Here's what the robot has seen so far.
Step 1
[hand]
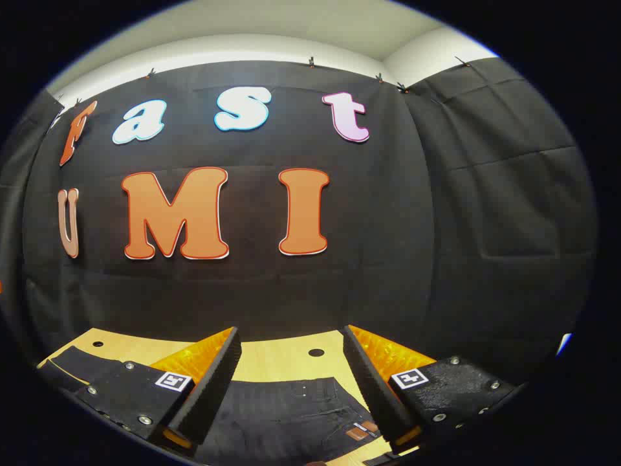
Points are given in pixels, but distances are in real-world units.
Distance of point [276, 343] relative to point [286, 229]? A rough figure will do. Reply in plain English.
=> Measured point to point, point [286, 229] and point [276, 343] are 476 millimeters apart.
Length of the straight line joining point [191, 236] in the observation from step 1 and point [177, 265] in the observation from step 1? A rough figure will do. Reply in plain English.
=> The distance from point [191, 236] in the observation from step 1 to point [177, 265] in the observation from step 1 is 111 millimeters.
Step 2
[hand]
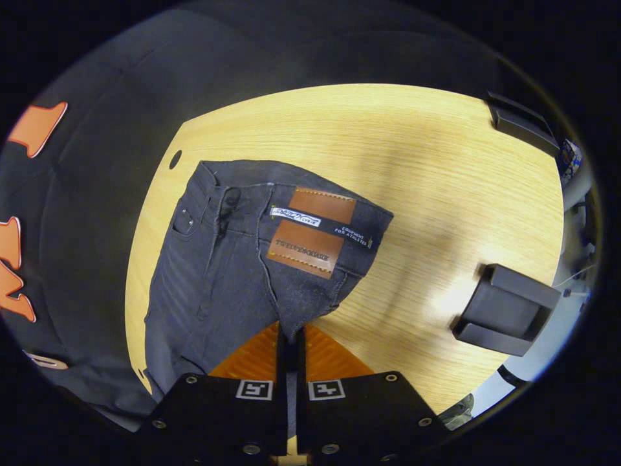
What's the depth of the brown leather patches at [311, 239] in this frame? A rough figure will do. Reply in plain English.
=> The scene depth at the brown leather patches at [311, 239] is 144 millimeters.
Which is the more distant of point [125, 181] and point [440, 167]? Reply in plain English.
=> Of point [125, 181] and point [440, 167], the one with the larger depth is point [125, 181].
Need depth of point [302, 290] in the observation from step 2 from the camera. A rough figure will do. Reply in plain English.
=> Along the camera's viewing axis, point [302, 290] in the observation from step 2 is 137 millimeters out.
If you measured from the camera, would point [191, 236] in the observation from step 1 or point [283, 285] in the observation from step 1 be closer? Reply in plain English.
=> In the comparison between point [191, 236] in the observation from step 1 and point [283, 285] in the observation from step 1, the closer to the camera is point [191, 236] in the observation from step 1.
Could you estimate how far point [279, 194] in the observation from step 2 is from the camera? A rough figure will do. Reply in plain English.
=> Relative to the camera, point [279, 194] in the observation from step 2 sits at a depth of 172 millimeters.
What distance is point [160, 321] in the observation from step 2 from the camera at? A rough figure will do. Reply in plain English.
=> The distance from the camera to point [160, 321] in the observation from step 2 is 241 millimeters.
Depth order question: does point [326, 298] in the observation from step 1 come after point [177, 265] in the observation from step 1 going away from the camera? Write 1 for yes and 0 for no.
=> 1
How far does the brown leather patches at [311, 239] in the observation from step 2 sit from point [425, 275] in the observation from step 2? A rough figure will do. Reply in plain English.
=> The brown leather patches at [311, 239] in the observation from step 2 lies at a distance from point [425, 275] in the observation from step 2 of about 84 millimeters.
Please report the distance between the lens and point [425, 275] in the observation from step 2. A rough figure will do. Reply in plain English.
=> From the look of it, point [425, 275] in the observation from step 2 is 121 millimeters from the camera.
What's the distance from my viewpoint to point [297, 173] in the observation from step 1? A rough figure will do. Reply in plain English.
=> Point [297, 173] in the observation from step 1 sits 637 millimeters from the camera.
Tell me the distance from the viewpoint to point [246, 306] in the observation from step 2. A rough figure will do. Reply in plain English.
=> Point [246, 306] in the observation from step 2 lies at roughly 160 millimeters from the camera.
